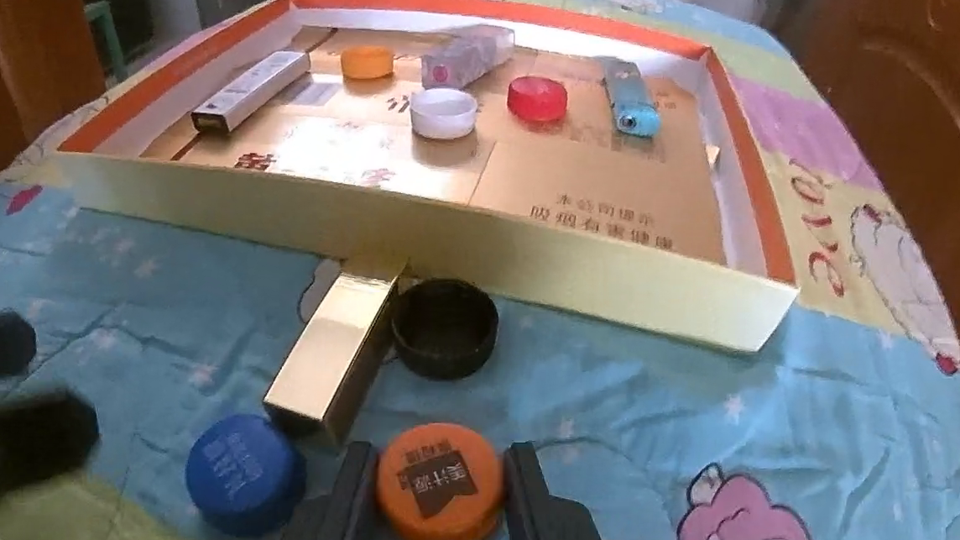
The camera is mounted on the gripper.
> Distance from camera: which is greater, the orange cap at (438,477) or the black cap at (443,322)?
The black cap
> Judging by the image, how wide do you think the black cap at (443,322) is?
Around 3 centimeters
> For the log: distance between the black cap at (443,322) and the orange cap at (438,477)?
Around 5 centimeters
